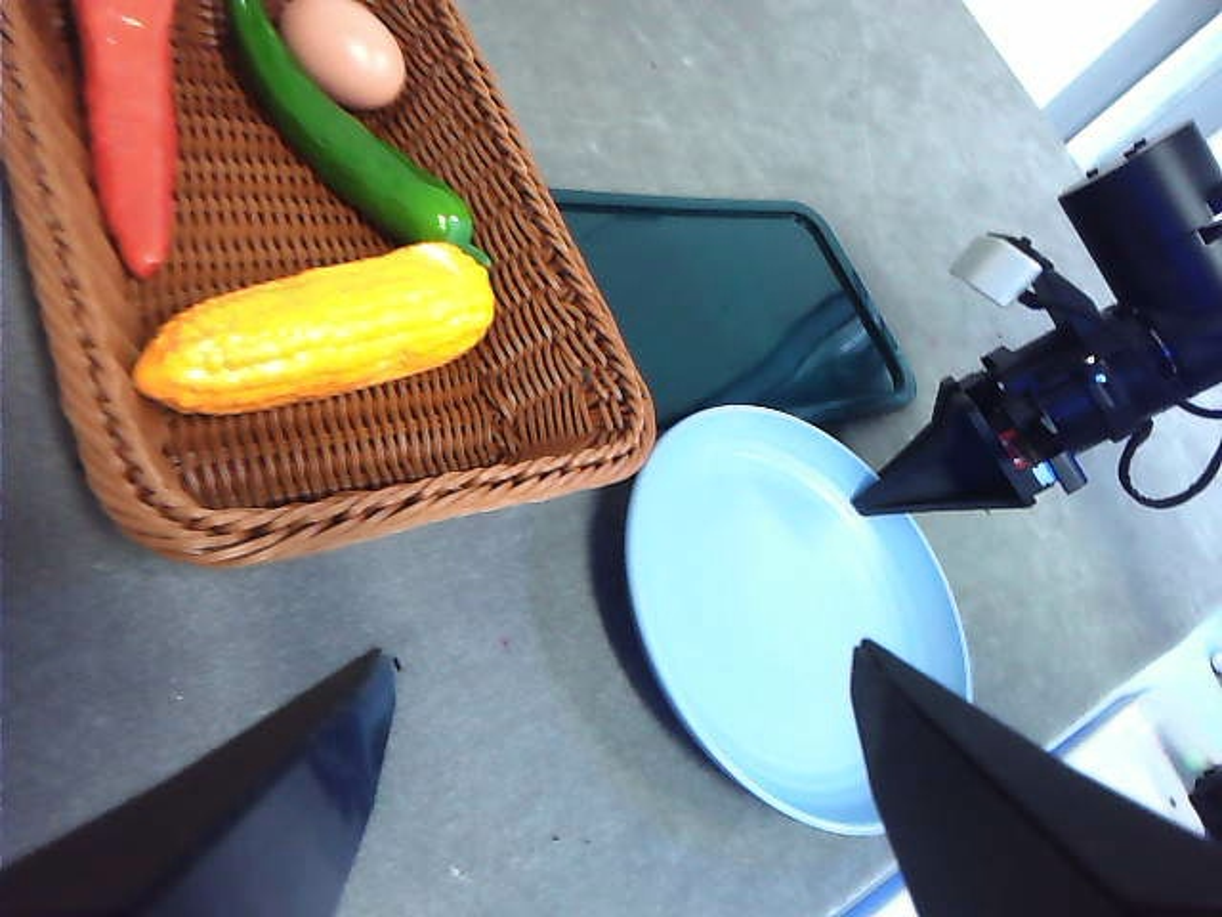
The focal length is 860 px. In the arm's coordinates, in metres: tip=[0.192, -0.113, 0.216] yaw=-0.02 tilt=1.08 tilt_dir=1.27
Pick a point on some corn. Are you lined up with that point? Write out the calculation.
Corn: pixel (319, 333)
Spot straight below the gripper: (326, 915)
Error right in the image ≈ -0.051 m
Error up in the image ≈ 0.161 m
Image right, in the arm's axes = (cos(yaw), sin(yaw)) = (cos(-0.02), sin(-0.02)) = (1.000, -0.020)
Image up, in the arm's axes = (-sin(yaw), cos(yaw)) = (0.020, 1.000)
Move = error right * image right + error up * image up = -0.051 * (1.000, -0.020) + 0.161 * (0.020, 1.000) = (-0.048, 0.162) m
Goal = tip + move = (0.192, -0.113) + (-0.048, 0.162) = (0.144, 0.049) m
Length of the move = sqrt((-0.048)^2 + 0.162^2) = 0.169 m
Lined up (within 0.02 m)? 0.169 >= 0.02, so no
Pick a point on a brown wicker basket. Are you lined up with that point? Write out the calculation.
Brown wicker basket: pixel (541, 415)
Spot straight below the gripper: (326, 915)
Error right in the image ≈ 0.042 m
Error up in the image ≈ 0.186 m
Image right, in the arm's axes = (cos(yaw), sin(yaw)) = (cos(-0.02), sin(-0.02)) = (1.000, -0.020)
Image up, in the arm's axes = (-sin(yaw), cos(yaw)) = (0.020, 1.000)
Move = error right * image right + error up * image up = 0.042 * (1.000, -0.020) + 0.186 * (0.020, 1.000) = (0.046, 0.185) m
Goal = tip + move = (0.192, -0.113) + (0.046, 0.185) = (0.238, 0.072) m
Length of the move = sqrt(0.046^2 + 0.185^2) = 0.191 m
Lined up (within 0.02 m)? 0.191 >= 0.02, so no
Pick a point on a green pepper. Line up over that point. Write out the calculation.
Green pepper: pixel (401, 199)
Spot straight below the gripper: (326, 915)
Error right in the image ≈ -0.035 m (measured parallel to the ground, though from here the point appears right of the landing spot)
Error up in the image ≈ 0.257 m
Image right, in the arm's axes = (cos(yaw), sin(yaw)) = (cos(-0.02), sin(-0.02)) = (1.000, -0.020)
Image up, in the arm's axes = (-sin(yaw), cos(yaw)) = (0.020, 1.000)
Move = error right * image right + error up * image up = -0.035 * (1.000, -0.020) + 0.257 * (0.020, 1.000) = (-0.030, 0.258) m
Goal = tip + move = (0.192, -0.113) + (-0.030, 0.258) = (0.162, 0.145) m
Length of the move = sqrt((-0.030)^2 + 0.258^2) = 0.260 m
Already lined up (within 0.02 m)? 0.260 >= 0.02, so no
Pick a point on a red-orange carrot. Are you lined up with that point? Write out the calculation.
Red-orange carrot: pixel (125, 33)
Spot straight below the gripper: (326, 915)
Error right in the image ≈ -0.144 m
Error up in the image ≈ 0.266 m
Image right, in the arm's axes = (cos(yaw), sin(yaw)) = (cos(-0.02), sin(-0.02)) = (1.000, -0.020)
Image up, in the arm's axes = (-sin(yaw), cos(yaw)) = (0.020, 1.000)
Move = error right * image right + error up * image up = -0.144 * (1.000, -0.020) + 0.266 * (0.020, 1.000) = (-0.139, 0.269) m
Goal = tip + move = (0.192, -0.113) + (-0.139, 0.269) = (0.053, 0.156) m
Length of the move = sqrt((-0.139)^2 + 0.269^2) = 0.303 m
Lined up (within 0.02 m)? 0.303 >= 0.02, so no
